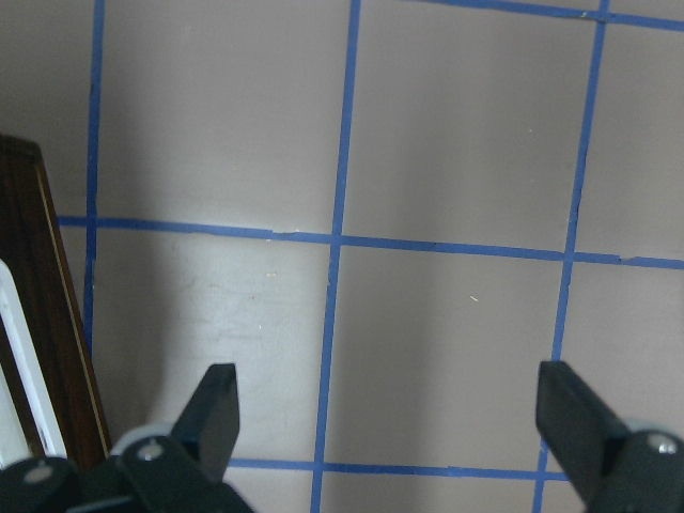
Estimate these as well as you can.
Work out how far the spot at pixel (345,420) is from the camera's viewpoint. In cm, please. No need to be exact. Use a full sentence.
The distance between the lens and the spot at pixel (345,420) is 51 centimeters.
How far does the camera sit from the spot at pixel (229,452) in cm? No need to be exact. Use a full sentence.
The camera sees the spot at pixel (229,452) at a depth of 14 centimeters.
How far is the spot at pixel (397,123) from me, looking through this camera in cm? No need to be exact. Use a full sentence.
The scene depth at the spot at pixel (397,123) is 49 centimeters.
